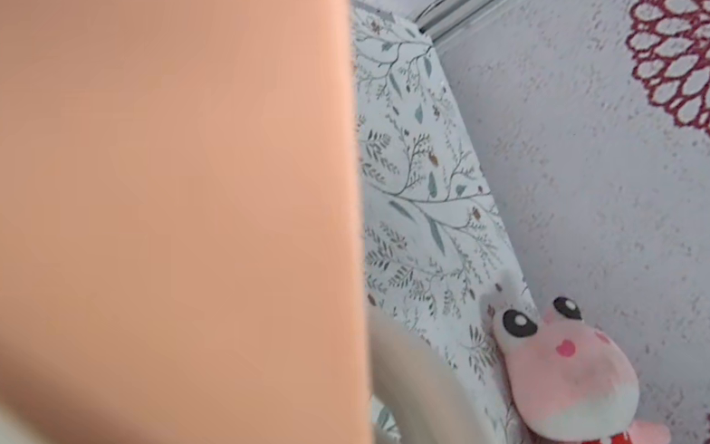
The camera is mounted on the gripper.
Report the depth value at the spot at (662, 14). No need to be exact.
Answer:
68 centimetres.
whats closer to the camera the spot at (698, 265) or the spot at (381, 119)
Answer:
The spot at (381, 119).
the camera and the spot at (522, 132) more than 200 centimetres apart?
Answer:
No.
